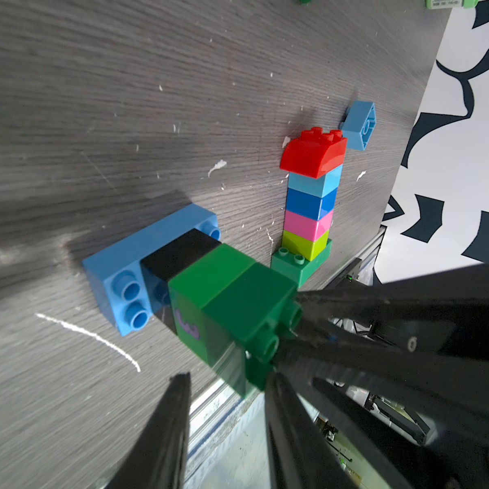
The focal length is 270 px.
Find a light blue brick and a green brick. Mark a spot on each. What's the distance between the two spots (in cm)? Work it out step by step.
Light blue brick: pixel (322, 186), depth ≈ 21.0 cm
Green brick: pixel (205, 279), depth ≈ 10.2 cm
Gap in the image plane ≈ 9.6 cm
Depth gap = 21.0 − 10.2 = 10.8 cm
Total distance = √(gap in the image plane² + depth gap²) = √(9.6² + 10.8²) = 14.4 cm
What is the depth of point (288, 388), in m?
0.077
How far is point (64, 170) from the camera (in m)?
0.099
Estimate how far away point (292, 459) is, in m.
0.058
